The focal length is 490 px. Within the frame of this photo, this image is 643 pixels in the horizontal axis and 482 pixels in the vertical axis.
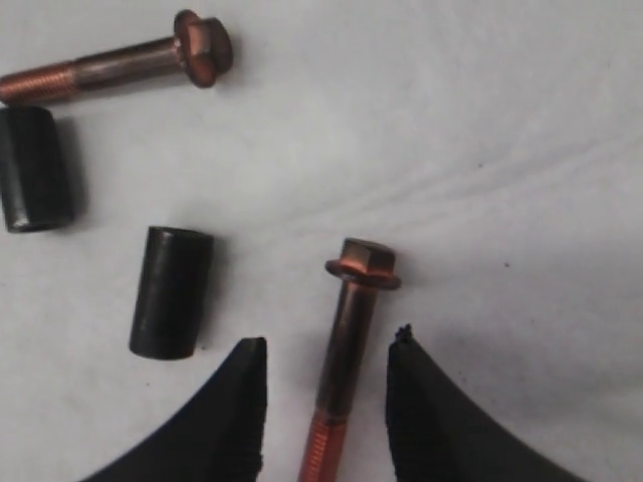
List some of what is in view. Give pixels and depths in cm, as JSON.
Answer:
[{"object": "copper bolt", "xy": [347, 342], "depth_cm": 12.9}, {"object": "black sleeve", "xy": [172, 291], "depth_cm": 13.2}]

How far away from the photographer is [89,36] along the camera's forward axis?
157 millimetres

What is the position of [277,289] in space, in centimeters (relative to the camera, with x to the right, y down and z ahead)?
(-1.4, 2.0, 14.4)

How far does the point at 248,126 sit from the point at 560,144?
8.7 centimetres

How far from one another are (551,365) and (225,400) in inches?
3.48

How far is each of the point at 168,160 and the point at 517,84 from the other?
10.3 centimetres

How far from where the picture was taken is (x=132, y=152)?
0.153 metres

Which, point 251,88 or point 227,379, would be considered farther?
point 251,88

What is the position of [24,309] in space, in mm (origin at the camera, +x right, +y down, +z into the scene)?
(-95, 28, 156)

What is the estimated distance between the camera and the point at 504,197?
13.5 centimetres

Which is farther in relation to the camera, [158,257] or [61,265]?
[61,265]

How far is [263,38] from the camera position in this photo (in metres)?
0.148

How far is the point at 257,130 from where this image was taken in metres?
0.147

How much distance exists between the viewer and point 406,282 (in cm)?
13.8

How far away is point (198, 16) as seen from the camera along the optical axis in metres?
0.151

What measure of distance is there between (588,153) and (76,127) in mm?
150

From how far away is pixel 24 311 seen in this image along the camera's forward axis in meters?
0.156

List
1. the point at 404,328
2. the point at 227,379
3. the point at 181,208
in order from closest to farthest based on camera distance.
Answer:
the point at 227,379
the point at 404,328
the point at 181,208
